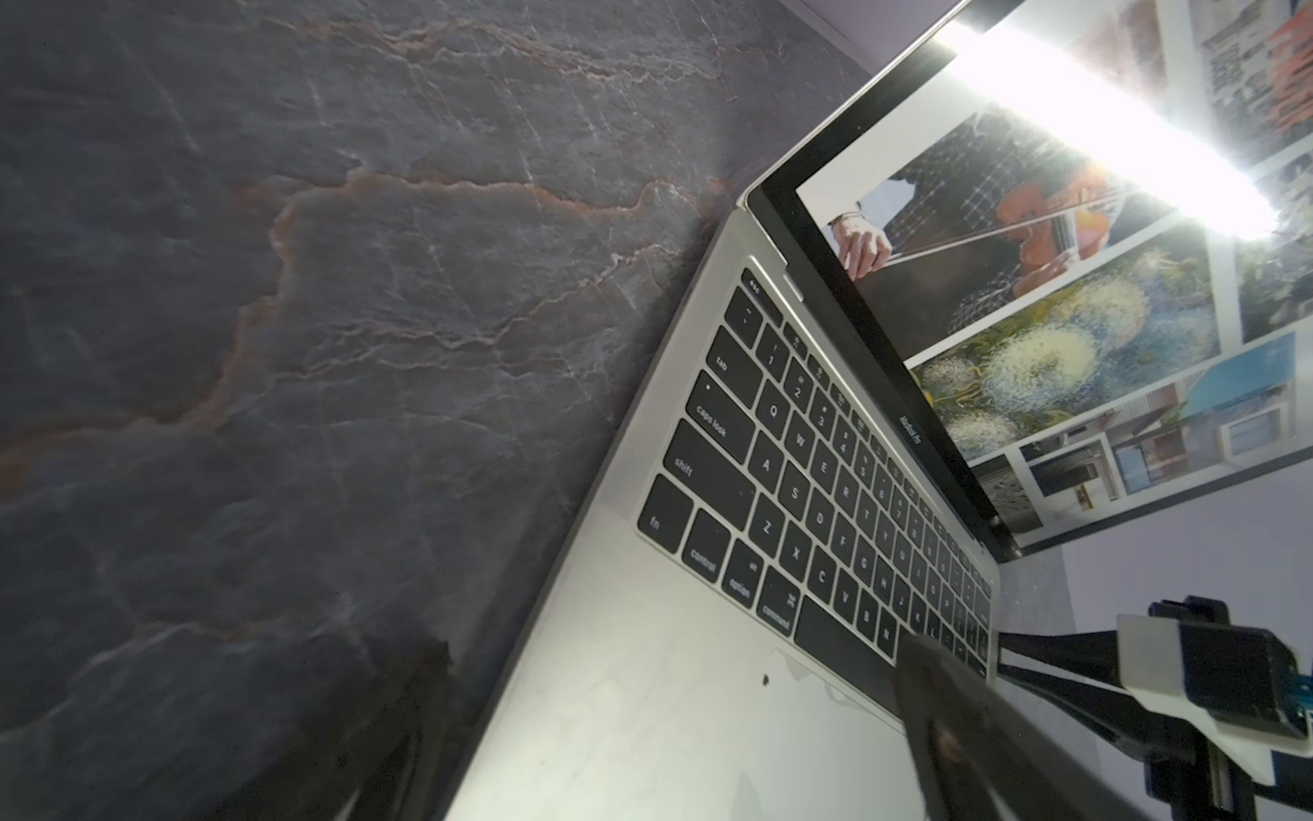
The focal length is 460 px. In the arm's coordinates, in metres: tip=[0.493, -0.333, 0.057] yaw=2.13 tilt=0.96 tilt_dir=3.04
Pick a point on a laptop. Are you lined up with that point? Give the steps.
Laptop: at (790, 531)
Spot straight below the gripper: (591, 641)
Error right in the image ≈ 0.083 m
Error up in the image ≈ 0.023 m
Image right, in the arm's axes = (cos(yaw), sin(yaw)) = (cos(2.13), sin(2.13)) = (-0.531, 0.848)
Image up, in the arm's axes = (-sin(yaw), cos(yaw)) = (-0.848, -0.531)
Move = error right × image right + error up × image up = 0.083 × (-0.531, 0.848) + 0.023 × (-0.848, -0.531) = (-0.064, 0.058) m
Target = tip + move = (0.493, -0.333) + (-0.064, 0.058) = (0.429, -0.275) m
Distance to move = √((-0.064)² + 0.058²) = 0.086 m
Lined up (within 0.02 m)? 0.086 ≥ 0.02, so no
